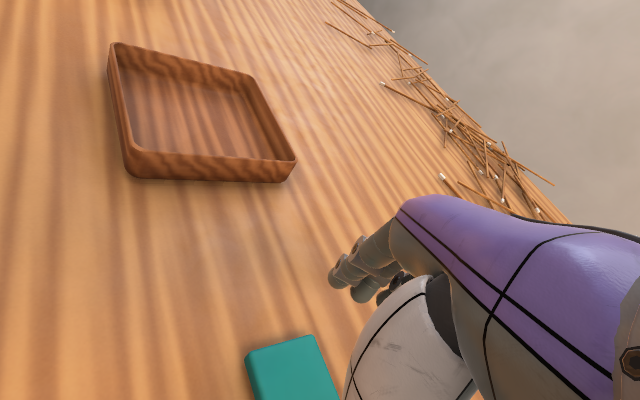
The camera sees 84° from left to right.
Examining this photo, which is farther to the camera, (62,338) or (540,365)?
(62,338)

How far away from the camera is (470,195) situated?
55.1 cm

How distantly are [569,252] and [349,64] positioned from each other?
0.68 metres

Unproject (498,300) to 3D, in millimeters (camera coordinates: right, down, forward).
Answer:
(33, 19, 65)

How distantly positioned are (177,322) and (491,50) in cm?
230.3

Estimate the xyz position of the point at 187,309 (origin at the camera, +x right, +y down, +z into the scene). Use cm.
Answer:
(-8.0, 6.6, 21.4)

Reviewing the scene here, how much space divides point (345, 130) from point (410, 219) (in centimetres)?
38.0

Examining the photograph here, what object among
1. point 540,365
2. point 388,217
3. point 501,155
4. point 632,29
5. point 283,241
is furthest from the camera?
point 632,29

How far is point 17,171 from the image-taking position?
219 millimetres

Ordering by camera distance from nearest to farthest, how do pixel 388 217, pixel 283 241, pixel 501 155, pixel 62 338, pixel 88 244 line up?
pixel 62 338 → pixel 88 244 → pixel 283 241 → pixel 388 217 → pixel 501 155

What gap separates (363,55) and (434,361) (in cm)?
78.9

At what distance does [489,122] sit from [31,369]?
7.341ft

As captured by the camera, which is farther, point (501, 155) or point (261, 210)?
point (501, 155)

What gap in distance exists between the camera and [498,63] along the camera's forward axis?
1.99m

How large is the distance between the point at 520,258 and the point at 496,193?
61.0cm

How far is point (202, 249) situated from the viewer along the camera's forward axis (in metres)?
0.25

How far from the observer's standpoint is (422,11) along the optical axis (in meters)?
2.38

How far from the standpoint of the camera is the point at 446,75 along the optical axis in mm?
2244

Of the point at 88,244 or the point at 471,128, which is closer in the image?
the point at 88,244

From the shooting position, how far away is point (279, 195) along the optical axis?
12.84 inches

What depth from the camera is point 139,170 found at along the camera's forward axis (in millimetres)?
251

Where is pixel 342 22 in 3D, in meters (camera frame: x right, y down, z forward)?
(0.057, -0.446, 0.887)

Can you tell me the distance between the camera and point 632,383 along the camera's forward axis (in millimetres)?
42
